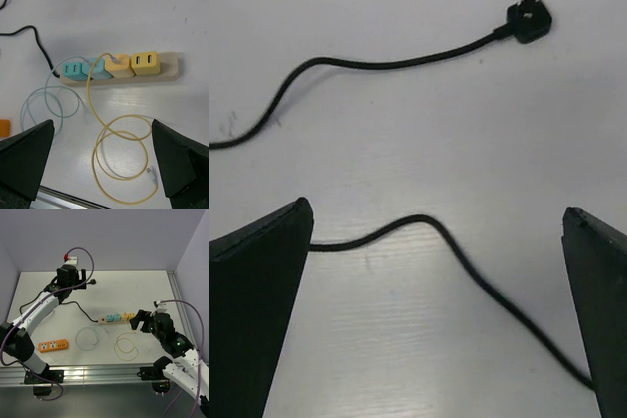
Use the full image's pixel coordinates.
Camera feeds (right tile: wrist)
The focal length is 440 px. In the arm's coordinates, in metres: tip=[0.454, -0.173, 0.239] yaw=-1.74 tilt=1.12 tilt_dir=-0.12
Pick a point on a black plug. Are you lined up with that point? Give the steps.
Black plug: at (530, 18)
Going straight down, the gripper lands at: (470, 245)
Error right in the picture ~ 0.053 m
Error up in the picture ~ 0.200 m
Picture right, in the arm's axes = (cos(yaw), sin(yaw)) = (cos(-1.74), sin(-1.74)) = (-0.168, -0.986)
Picture up, in the arm's axes = (-sin(yaw), cos(yaw)) = (0.986, -0.168)
Move = error right * picture right + error up * picture up = 0.053 * (-0.168, -0.986) + 0.200 * (0.986, -0.168) = (0.188, -0.086) m
Goal = tip + move = (0.454, -0.173) + (0.188, -0.086) = (0.642, -0.259) m
Distance to move = sqrt(0.188**2 + (-0.086)**2) = 0.207 m
Lined up (within 0.02 m)? 0.207 >= 0.02, so no
